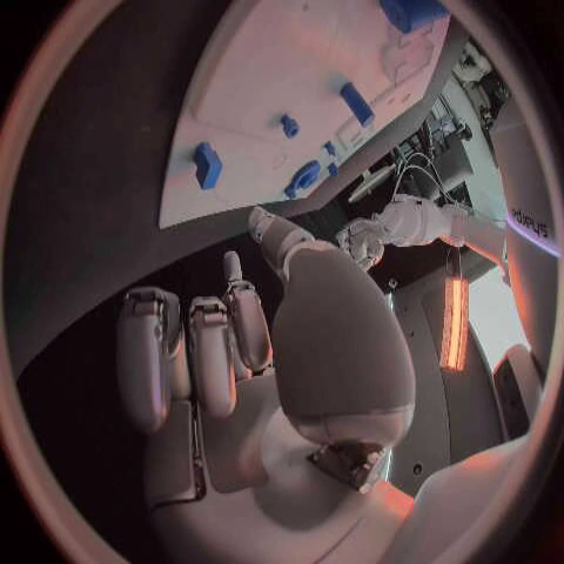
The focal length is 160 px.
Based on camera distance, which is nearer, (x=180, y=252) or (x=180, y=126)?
(x=180, y=126)

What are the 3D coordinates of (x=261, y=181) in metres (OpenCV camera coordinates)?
(-0.024, -0.118, 0.214)

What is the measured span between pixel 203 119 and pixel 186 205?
9.2 cm

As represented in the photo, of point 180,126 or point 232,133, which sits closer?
point 180,126

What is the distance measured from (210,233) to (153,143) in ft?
0.673

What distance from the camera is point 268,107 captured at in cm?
9.6

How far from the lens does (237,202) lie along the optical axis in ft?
0.745

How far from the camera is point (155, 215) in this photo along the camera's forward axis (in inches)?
5.29

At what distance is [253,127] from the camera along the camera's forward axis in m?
0.105

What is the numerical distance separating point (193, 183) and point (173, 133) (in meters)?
0.054

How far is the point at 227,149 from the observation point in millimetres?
121

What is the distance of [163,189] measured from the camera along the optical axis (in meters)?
0.110

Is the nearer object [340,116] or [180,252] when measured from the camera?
[340,116]

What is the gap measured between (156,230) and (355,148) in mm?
401

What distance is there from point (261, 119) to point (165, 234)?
16.2 cm

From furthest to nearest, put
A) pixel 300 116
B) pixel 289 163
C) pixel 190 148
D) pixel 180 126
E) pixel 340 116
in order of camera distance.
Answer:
pixel 289 163
pixel 340 116
pixel 300 116
pixel 190 148
pixel 180 126

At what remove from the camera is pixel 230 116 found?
0.277 feet

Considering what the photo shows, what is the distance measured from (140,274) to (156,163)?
16.9 centimetres

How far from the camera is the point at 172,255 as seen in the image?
0.763 ft

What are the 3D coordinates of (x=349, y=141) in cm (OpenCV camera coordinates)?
(13.2, -20.8, 23.1)

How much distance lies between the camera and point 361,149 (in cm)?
32.4

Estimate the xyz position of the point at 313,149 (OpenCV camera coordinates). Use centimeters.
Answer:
(5.6, -16.8, 21.4)

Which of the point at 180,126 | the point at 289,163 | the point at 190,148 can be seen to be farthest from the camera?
the point at 289,163
